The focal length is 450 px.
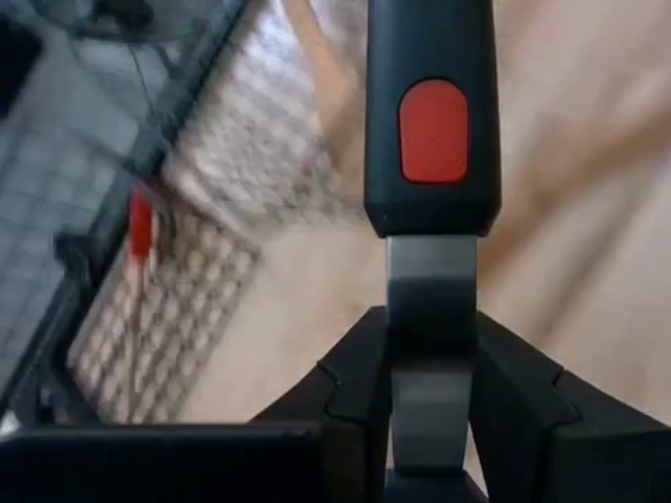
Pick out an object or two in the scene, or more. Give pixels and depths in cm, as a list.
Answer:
- black turner [429, 113]: 7.7 cm

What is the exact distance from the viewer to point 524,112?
12.35 inches

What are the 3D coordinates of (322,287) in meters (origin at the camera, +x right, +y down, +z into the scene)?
(-0.010, 0.029, 0.377)

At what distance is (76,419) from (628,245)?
52.9 centimetres

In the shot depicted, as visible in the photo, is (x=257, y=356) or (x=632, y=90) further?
(x=257, y=356)

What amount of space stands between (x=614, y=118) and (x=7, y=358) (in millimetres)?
662

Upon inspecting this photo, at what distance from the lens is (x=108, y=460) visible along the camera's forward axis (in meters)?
0.04

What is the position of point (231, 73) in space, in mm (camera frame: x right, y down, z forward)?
(-104, -180, 469)

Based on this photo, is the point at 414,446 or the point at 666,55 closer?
the point at 414,446

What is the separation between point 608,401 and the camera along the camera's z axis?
0.06 meters

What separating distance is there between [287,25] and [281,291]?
0.25m

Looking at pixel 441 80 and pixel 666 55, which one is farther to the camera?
pixel 666 55

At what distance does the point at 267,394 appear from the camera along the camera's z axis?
0.39 m

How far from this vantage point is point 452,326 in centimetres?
8.5

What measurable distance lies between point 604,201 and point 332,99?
216 millimetres

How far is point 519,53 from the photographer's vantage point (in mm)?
323

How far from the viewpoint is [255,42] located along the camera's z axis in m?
0.46

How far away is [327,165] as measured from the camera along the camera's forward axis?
39.3cm
